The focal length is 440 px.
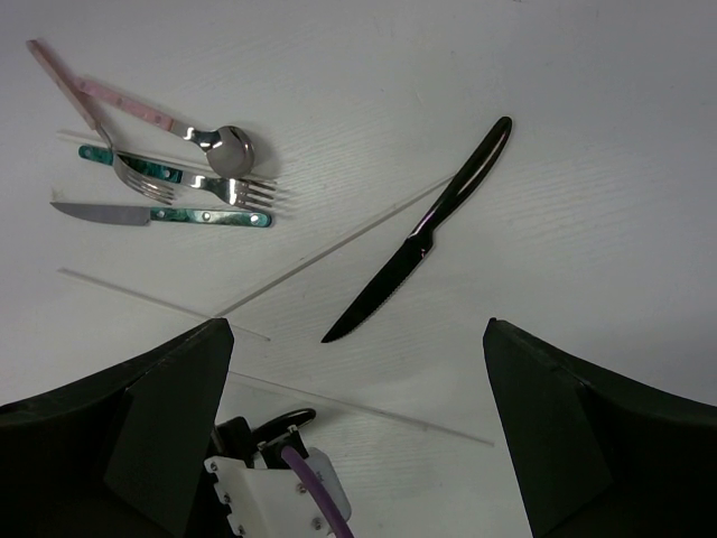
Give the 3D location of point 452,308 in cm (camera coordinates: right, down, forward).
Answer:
(7.3, 3.1, 32.9)

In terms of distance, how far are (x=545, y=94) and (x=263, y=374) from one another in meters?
0.31

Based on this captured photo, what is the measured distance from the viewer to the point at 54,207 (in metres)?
0.43

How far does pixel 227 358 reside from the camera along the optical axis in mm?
148

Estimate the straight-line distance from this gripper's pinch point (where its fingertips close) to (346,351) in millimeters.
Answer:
210

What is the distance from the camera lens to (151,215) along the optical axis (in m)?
0.39

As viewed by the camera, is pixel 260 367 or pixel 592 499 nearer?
pixel 592 499

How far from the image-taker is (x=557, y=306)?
0.31 m

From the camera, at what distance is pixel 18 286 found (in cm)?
44.7

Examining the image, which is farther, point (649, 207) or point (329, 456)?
point (329, 456)

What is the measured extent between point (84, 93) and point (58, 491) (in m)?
0.44

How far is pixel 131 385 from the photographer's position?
89 mm

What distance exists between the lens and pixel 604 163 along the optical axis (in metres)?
0.29

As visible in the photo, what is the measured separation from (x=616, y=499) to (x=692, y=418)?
1.9cm

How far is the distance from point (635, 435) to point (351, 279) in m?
0.29

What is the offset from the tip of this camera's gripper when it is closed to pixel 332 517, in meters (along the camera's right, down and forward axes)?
(-0.011, 0.106, 0.073)

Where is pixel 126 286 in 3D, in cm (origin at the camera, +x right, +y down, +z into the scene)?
(-21.3, 1.8, 41.0)

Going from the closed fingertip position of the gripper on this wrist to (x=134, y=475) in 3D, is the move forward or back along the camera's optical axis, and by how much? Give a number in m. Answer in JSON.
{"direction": "back", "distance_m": 0.061}

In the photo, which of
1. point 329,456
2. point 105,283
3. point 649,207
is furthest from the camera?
point 105,283

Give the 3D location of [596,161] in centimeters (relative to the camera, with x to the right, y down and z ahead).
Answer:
(16.3, -7.1, 29.5)

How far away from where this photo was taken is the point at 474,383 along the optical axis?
1.076 feet

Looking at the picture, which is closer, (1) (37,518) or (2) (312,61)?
(1) (37,518)

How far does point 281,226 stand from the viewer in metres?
0.36

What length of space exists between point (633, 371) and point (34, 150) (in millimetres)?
554

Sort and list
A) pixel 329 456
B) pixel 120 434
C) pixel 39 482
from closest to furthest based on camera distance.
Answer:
pixel 39 482, pixel 120 434, pixel 329 456

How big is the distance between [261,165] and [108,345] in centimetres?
23.3

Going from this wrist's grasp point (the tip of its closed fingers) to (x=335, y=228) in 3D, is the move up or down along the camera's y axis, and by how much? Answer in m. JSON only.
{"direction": "up", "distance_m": 0.052}
